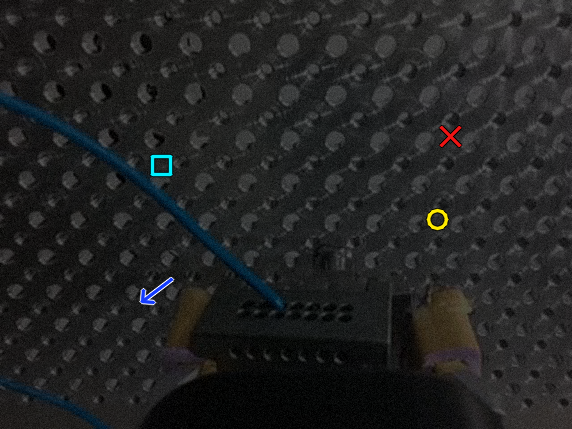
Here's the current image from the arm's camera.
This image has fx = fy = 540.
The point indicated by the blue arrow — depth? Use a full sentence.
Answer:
Relative to the camera, the point indicated by the blue arrow sits at a depth of 278 mm.
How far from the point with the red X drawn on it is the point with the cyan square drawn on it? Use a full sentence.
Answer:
The point with the cyan square drawn on it and the point with the red X drawn on it sit about 130 mm from each other.
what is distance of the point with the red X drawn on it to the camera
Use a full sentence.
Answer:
The estimated depth of the point with the red X drawn on it from the camera is 234 mm.
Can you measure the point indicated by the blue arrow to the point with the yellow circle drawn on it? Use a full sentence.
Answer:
The point with the yellow circle drawn on it lies at a distance from the point indicated by the blue arrow of about 153 mm.
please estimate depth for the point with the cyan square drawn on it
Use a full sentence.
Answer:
The point with the cyan square drawn on it appears at a camera distance of 248 mm.
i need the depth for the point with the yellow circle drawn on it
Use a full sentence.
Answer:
From the lens, the point with the yellow circle drawn on it is about 251 mm away.
